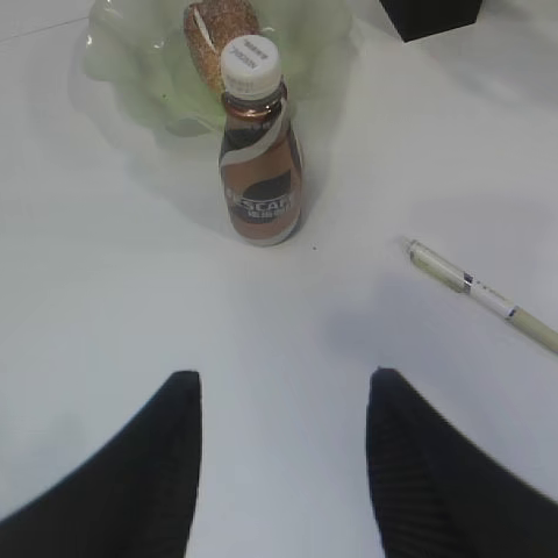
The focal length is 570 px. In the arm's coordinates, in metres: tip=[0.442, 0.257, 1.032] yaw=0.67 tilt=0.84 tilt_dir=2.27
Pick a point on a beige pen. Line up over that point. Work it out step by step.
Beige pen: pixel (423, 256)
Where the gripper would land: (290, 506)
Gap right in the image ≈ 0.096 m
Gap up in the image ≈ 0.165 m
Image right, in the arm's axes = (cos(yaw), sin(yaw)) = (cos(0.67), sin(0.67)) = (0.784, 0.621)
Image up, in the arm's axes = (-sin(yaw), cos(yaw)) = (-0.621, 0.784)
Move = gap right * image right + gap up * image up = 0.096 * (0.784, 0.621) + 0.165 * (-0.621, 0.784) = (-0.027, 0.189) m
New position = tip + move = (0.442, 0.257) + (-0.027, 0.189) = (0.415, 0.446) m
Distance to move = sqrt((-0.027)^2 + 0.189^2) = 0.191 m
Lined up before moving (within 0.02 m)? 0.191 >= 0.02, so no
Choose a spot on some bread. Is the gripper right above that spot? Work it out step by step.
Bread: pixel (214, 22)
Where the gripper would land: (290, 506)
Gap right in the image ≈ -0.059 m
Gap up in the image ≈ 0.347 m
Image right, in the arm's axes = (cos(yaw), sin(yaw)) = (cos(0.67), sin(0.67)) = (0.784, 0.621)
Image up, in the arm's axes = (-sin(yaw), cos(yaw)) = (-0.621, 0.784)
Move = gap right * image right + gap up * image up = -0.059 * (0.784, 0.621) + 0.347 * (-0.621, 0.784) = (-0.262, 0.235) m
New position = tip + move = (0.442, 0.257) + (-0.262, 0.235) = (0.180, 0.492) m
Distance to move = sqrt((-0.262)^2 + 0.235^2) = 0.352 m
Lined up (within 0.02 m)? 0.352 >= 0.02, so no
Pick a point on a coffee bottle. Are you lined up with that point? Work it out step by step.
Coffee bottle: pixel (260, 151)
Where the gripper would land: (290, 506)
Gap right in the image ≈ -0.016 m
Gap up in the image ≈ 0.184 m
Image right, in the arm's axes = (cos(yaw), sin(yaw)) = (cos(0.67), sin(0.67)) = (0.784, 0.621)
Image up, in the arm's axes = (-sin(yaw), cos(yaw)) = (-0.621, 0.784)
Move = gap right * image right + gap up * image up = -0.016 * (0.784, 0.621) + 0.184 * (-0.621, 0.784) = (-0.127, 0.134) m
New position = tip + move = (0.442, 0.257) + (-0.127, 0.134) = (0.315, 0.391) m
Distance to move = sqrt((-0.127)^2 + 0.134^2) = 0.185 m
Lined up (within 0.02 m)? 0.185 >= 0.02, so no
